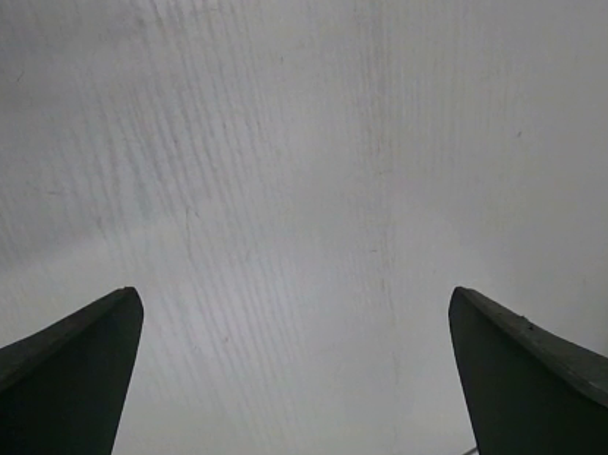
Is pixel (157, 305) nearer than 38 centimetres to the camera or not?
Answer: Yes
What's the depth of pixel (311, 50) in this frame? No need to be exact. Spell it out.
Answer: Twenty-two centimetres
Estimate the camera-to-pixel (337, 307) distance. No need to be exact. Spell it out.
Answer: Twenty-nine centimetres
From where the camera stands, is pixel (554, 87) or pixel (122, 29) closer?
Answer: Pixel (122, 29)
